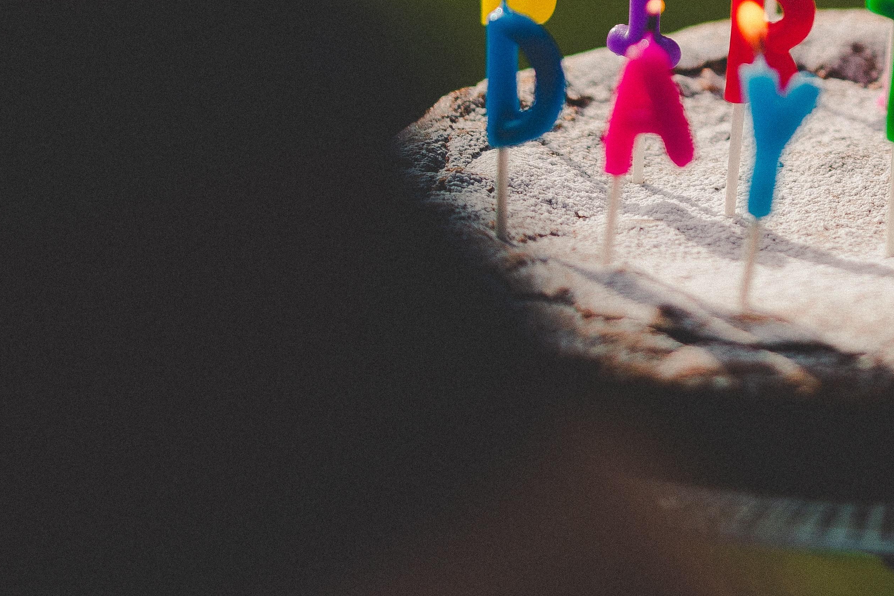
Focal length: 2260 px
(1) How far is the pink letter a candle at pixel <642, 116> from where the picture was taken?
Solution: Maybe 56.5 cm.
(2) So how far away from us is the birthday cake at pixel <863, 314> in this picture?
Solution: Close to 54.5 cm.
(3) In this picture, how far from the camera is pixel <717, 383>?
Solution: 51.7 cm from the camera.
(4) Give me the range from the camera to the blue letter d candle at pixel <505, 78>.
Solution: Around 57.5 cm.
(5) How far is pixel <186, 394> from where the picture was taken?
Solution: I'd say 54.5 cm.
